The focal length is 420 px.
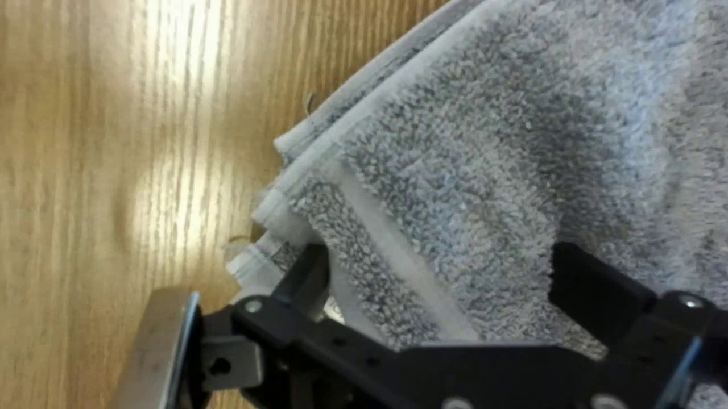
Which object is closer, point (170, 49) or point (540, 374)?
point (540, 374)

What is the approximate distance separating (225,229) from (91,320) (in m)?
0.062

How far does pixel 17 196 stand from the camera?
146 millimetres

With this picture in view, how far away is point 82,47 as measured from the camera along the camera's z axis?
0.452ft

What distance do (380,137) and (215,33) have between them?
6.5 cm

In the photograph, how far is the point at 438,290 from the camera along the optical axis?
0.149 metres

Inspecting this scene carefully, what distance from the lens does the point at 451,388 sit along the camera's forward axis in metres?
0.073

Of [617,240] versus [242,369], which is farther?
[617,240]

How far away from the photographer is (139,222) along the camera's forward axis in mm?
150

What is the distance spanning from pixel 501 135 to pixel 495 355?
7.9 cm

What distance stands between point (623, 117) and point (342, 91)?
95mm

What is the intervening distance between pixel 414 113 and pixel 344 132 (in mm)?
23

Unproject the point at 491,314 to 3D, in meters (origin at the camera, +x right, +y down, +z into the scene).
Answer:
(0.047, 0.040, 0.153)

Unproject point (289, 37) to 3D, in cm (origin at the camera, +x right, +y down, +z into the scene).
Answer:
(-2.5, -5.7, 14.1)

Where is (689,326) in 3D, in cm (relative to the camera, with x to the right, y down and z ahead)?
(8.4, 3.1, 10.8)

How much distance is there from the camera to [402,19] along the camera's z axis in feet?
0.467

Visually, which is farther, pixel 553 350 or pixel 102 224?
pixel 102 224

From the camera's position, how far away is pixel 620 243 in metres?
0.151

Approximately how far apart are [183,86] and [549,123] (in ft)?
0.410

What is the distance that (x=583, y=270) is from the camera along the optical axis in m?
0.134

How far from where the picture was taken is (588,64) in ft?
0.453
